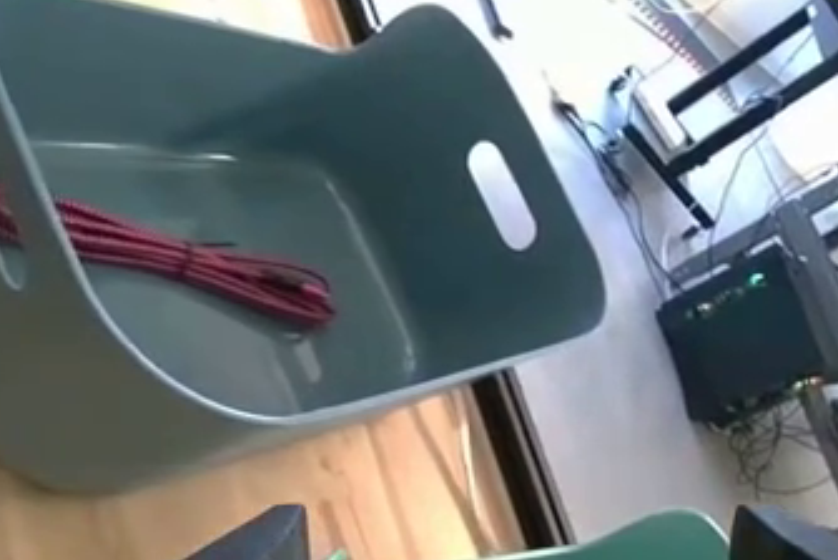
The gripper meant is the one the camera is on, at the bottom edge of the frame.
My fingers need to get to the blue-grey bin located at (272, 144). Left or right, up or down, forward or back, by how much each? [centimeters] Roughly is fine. Left by 11 cm, up by 3 cm and forward by 35 cm.
